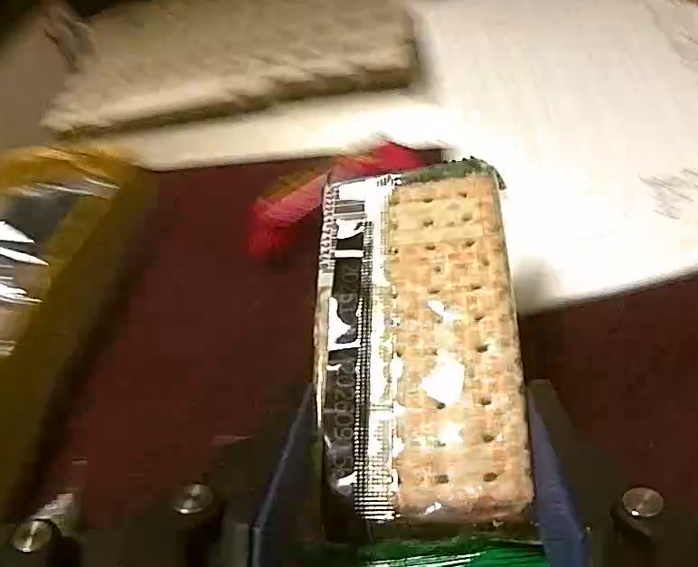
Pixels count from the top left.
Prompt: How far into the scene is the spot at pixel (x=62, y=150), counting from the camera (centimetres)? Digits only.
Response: 29.3

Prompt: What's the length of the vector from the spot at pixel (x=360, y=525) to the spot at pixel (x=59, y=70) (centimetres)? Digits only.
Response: 125.2

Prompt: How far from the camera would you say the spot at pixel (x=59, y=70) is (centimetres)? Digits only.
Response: 105.1

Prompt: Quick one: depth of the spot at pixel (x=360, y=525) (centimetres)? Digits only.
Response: 11.1

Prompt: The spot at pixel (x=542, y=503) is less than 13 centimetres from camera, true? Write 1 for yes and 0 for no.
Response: 1

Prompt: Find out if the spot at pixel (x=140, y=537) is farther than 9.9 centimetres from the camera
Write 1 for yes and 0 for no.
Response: 0

